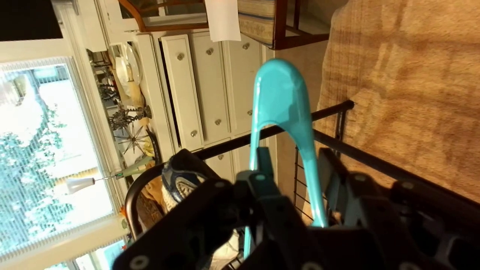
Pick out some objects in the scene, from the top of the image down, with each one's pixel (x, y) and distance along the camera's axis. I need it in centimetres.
- white paper sheet: [222, 15]; 136.4 cm
- wooden chair: [264, 21]; 116.7 cm
- white plate: [131, 56]; 152.2 cm
- white drawer cabinet: [243, 58]; 173.1 cm
- white drawer cabinet: [178, 59]; 148.0 cm
- white plate: [120, 68]; 183.9 cm
- brown tablecloth: [410, 70]; 40.1 cm
- white drawer cabinet: [209, 72]; 162.7 cm
- metal starburst ornament: [133, 138]; 182.8 cm
- window blind: [46, 140]; 187.6 cm
- white drawer cabinet: [241, 155]; 193.7 cm
- white drawer cabinet: [222, 164]; 187.2 cm

